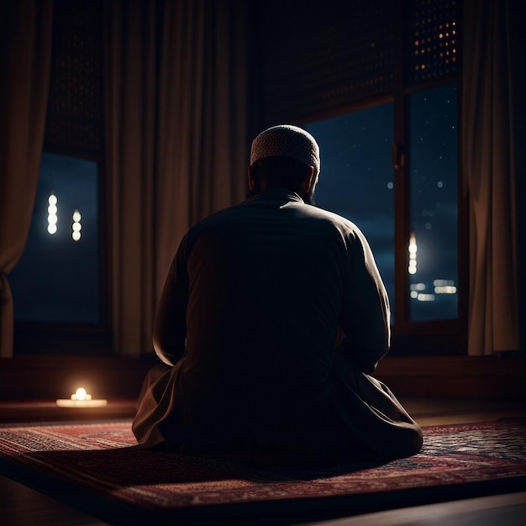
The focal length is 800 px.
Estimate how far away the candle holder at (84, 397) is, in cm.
392.2
